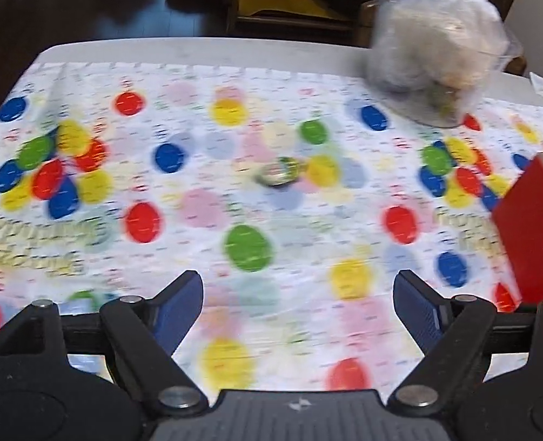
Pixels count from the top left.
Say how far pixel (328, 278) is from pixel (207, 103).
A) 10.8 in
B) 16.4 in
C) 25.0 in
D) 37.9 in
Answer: A)
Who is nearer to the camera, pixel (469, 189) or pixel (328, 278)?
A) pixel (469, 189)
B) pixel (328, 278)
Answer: B)
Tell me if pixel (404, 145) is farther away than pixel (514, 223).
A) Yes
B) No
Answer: A)
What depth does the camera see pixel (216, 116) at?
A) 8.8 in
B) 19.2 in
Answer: B)
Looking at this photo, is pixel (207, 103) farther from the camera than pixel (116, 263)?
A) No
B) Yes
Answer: B)
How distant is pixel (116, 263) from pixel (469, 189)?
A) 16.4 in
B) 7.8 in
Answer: A)
